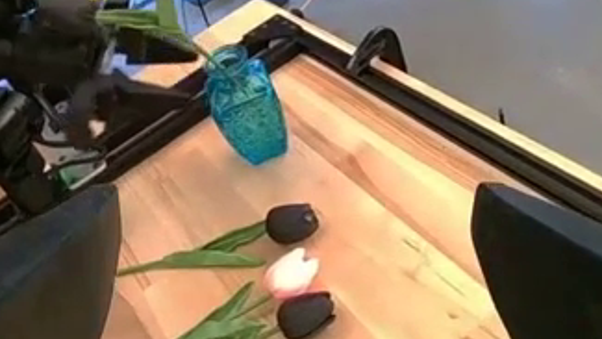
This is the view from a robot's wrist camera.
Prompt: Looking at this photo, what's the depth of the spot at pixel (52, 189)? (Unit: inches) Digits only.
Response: 26.6

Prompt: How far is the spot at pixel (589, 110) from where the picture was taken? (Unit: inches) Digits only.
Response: 68.2

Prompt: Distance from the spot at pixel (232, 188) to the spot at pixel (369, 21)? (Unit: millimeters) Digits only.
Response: 1830

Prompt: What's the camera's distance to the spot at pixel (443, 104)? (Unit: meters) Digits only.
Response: 0.621

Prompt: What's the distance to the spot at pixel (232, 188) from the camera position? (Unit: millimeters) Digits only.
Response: 642

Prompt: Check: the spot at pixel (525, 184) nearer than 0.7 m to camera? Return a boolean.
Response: true

